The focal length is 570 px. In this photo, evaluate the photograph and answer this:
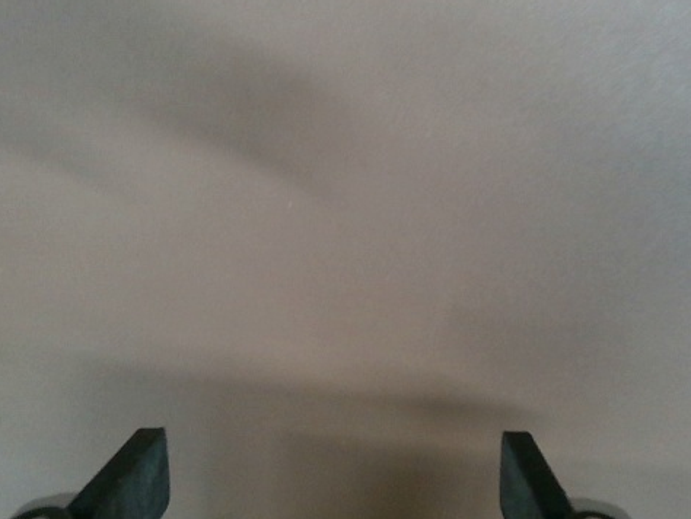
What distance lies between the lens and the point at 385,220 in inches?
10.87

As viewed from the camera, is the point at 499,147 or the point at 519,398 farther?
the point at 519,398

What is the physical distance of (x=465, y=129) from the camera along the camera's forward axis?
0.249m

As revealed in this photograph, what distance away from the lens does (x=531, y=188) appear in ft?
0.859

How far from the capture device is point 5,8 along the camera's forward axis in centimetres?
23.7

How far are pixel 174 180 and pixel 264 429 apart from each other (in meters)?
0.172

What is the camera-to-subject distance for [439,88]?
24.1 cm

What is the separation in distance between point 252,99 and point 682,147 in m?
0.194

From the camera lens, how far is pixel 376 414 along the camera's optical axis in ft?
1.137

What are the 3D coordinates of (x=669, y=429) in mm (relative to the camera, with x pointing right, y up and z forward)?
(199, -104, 337)

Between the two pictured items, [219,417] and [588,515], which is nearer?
[588,515]

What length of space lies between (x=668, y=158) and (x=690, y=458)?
213 mm

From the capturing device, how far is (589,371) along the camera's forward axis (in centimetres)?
31.7

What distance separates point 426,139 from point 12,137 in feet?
0.633

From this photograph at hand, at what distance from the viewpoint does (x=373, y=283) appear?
11.65 inches

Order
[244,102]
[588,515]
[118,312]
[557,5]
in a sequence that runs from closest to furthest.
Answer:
[588,515] < [557,5] < [244,102] < [118,312]

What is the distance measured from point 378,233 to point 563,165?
0.305 feet

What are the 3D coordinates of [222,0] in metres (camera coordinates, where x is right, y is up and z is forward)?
(-0.050, 0.106, 0.229)

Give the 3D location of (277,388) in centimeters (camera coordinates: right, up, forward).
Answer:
(-4.0, -7.7, 34.0)

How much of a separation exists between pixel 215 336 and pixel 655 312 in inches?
9.46

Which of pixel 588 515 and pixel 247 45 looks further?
pixel 247 45

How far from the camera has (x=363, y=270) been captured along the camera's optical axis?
293mm

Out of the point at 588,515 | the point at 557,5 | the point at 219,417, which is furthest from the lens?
the point at 219,417
